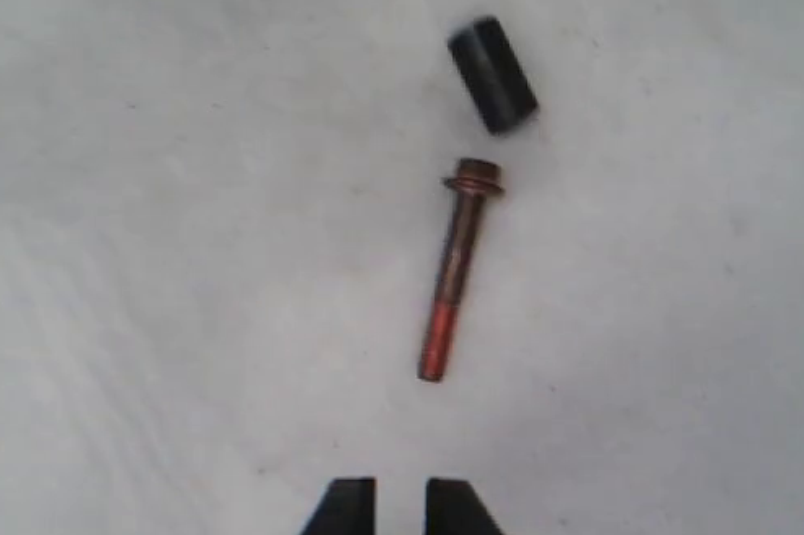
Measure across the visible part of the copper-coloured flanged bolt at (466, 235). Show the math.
Real span: about 6.6 cm
Opposite edges: (450, 351), (478, 160)
Span in pixels = sqrt((478 - 450)^2 + (351 - 160)^2) = 193 px
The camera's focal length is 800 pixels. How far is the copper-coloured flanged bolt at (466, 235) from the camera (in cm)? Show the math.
Distance = focal length * real span / span in pixels = 800 * 6.6 / 193 = 27.4 cm
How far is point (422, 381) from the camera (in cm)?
27.8
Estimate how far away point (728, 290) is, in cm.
29.3
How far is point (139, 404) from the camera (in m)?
0.266
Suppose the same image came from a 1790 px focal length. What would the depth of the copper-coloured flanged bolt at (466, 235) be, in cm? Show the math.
Distance = focal length * real span / span in pixels = 1790 * 6.6 / 193 = 61.2 cm
